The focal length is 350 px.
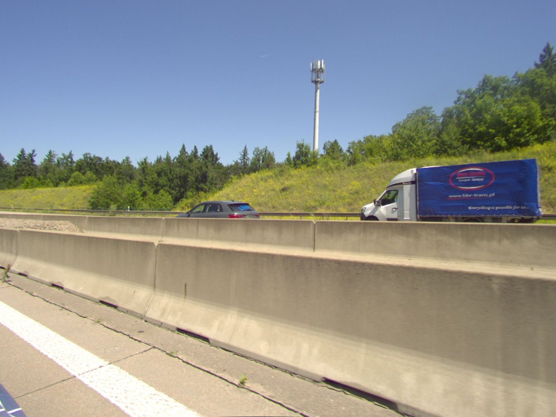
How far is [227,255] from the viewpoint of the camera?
9283mm

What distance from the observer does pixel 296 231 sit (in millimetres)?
8107

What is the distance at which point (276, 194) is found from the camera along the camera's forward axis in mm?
37382

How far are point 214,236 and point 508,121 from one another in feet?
97.5

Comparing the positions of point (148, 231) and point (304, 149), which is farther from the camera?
point (304, 149)

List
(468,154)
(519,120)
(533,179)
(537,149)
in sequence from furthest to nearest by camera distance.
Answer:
1. (468,154)
2. (519,120)
3. (537,149)
4. (533,179)

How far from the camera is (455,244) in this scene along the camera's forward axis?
6079mm

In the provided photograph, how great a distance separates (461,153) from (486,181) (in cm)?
1980

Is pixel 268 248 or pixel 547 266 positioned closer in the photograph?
pixel 547 266

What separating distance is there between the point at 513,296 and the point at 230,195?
1599 inches

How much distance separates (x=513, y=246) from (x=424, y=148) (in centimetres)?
3083

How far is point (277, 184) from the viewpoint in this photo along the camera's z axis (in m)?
39.6

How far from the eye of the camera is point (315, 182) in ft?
121

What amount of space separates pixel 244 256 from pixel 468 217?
34.6 feet

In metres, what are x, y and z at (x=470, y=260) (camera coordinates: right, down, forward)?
(3.18, 0.83, 5.89)

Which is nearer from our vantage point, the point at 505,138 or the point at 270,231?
the point at 270,231

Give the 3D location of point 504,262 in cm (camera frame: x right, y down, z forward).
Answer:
(355, 83, 564)

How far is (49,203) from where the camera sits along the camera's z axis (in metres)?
74.6

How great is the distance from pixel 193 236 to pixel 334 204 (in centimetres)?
2244

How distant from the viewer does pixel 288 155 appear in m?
48.6

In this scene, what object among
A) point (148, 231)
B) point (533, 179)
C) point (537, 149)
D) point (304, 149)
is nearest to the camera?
point (148, 231)

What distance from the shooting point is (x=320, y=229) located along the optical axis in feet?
25.3

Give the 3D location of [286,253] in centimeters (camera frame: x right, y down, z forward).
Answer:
(20, 104, 818)
